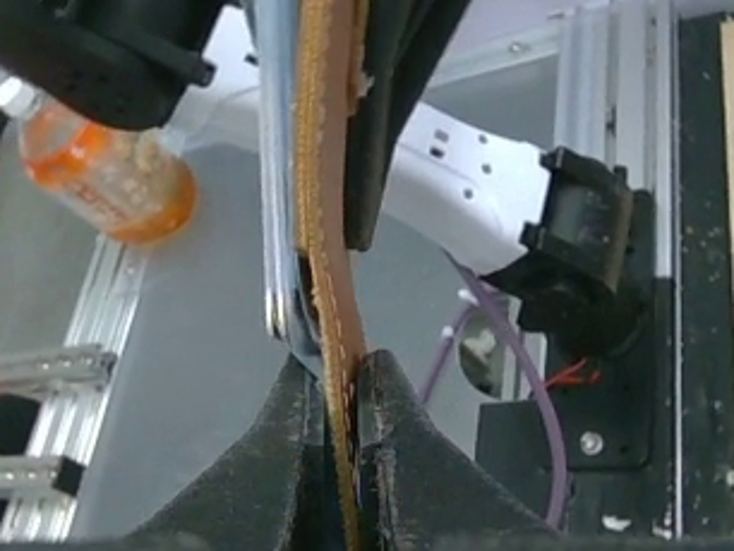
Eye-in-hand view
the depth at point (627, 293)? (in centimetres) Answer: 58.8 cm, roughly.
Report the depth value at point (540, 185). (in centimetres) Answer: Estimated at 50.9 cm.
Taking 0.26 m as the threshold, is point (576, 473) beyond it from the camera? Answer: yes
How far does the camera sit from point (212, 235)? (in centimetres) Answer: Roughly 89.4 cm.
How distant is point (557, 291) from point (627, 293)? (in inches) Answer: roughly 3.5 in
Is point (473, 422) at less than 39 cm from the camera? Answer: no
